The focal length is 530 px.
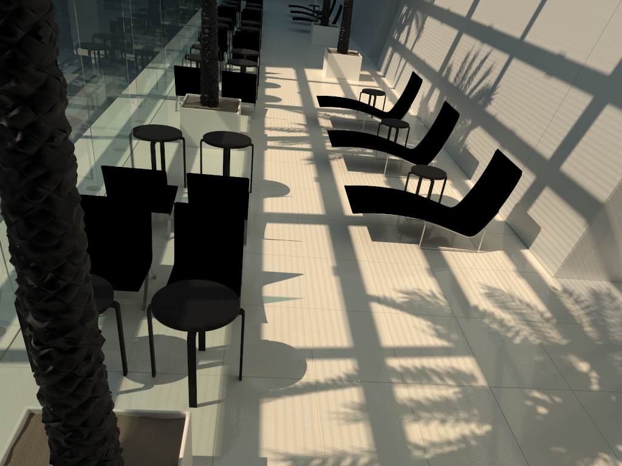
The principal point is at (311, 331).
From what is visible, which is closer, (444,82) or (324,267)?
(324,267)

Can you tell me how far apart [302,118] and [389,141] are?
2.86 meters

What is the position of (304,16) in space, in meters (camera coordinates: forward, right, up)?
(27.69, -0.33, 16.47)

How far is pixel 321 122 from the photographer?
38.0 feet

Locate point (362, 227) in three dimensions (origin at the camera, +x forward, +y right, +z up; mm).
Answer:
(7447, 730, 1467)

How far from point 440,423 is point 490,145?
21.5 ft

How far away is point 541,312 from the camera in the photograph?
241 inches

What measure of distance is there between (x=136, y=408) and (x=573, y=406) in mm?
3835

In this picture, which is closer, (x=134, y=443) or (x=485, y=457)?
(x=134, y=443)

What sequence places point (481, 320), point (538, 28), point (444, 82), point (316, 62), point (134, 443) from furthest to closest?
1. point (316, 62)
2. point (444, 82)
3. point (538, 28)
4. point (481, 320)
5. point (134, 443)

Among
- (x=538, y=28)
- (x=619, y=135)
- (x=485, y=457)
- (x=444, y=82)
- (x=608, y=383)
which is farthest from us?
(x=444, y=82)

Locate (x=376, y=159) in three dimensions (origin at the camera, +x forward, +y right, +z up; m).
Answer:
(9.93, 1.22, 3.22)

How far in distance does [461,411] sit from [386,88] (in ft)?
43.2

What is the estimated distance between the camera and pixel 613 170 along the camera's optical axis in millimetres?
6246

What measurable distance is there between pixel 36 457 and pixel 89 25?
5125 mm

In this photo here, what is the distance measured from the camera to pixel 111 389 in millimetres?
4338

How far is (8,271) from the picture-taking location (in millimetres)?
4512

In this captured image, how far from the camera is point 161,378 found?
14.8 ft

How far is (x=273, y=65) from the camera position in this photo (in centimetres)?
1610

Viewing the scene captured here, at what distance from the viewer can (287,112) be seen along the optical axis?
1192 centimetres

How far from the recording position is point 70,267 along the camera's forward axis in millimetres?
1885

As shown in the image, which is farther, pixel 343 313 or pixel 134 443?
pixel 343 313

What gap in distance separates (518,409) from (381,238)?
130 inches
